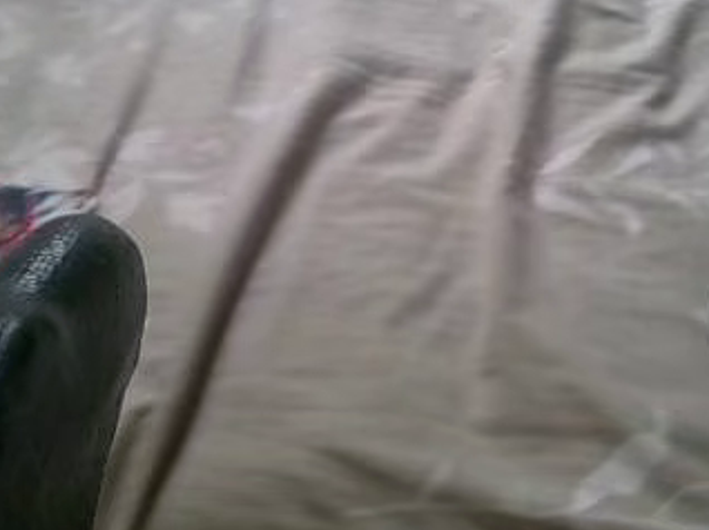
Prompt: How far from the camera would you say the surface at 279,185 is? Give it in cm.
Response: Approximately 51.9 centimeters.

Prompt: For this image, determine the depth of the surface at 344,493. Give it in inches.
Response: 15.6 inches.

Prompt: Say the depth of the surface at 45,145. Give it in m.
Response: I'd estimate 0.556 meters.

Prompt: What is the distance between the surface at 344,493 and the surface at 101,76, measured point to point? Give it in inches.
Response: Approximately 13.6 inches.

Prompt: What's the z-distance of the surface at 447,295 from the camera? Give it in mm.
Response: 465 millimeters, roughly.

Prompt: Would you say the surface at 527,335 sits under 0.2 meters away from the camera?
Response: no

